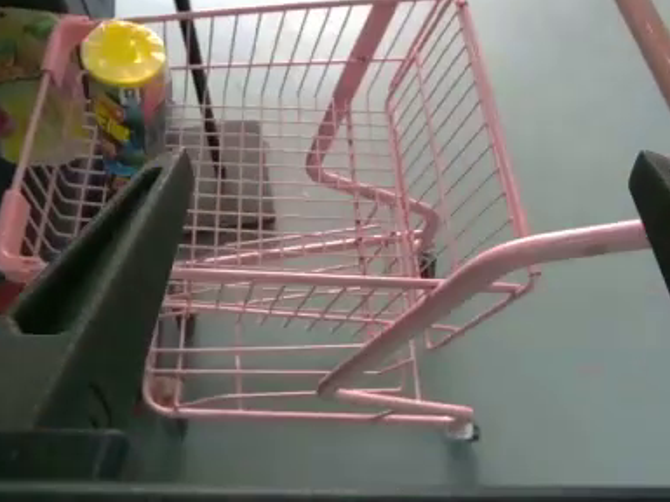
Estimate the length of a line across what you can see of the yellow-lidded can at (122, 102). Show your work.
Physical size ≈ 6.9 cm
Edges: (93, 109), (166, 93)
Size in the image = √((166 - 93)² + (109 - 93)²) = 75 px
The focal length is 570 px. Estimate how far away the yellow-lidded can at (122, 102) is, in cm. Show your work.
Distance = focal length · physical size / size in the image = 570 · 6.9 / 75 = 52.4 cm
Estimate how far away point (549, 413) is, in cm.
122.3
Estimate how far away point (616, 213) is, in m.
1.503
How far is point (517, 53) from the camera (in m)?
1.789
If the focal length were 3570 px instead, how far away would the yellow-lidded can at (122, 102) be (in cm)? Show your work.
Distance = focal length · physical size / size in the image = 3570 · 6.9 / 75 = 328.4 cm
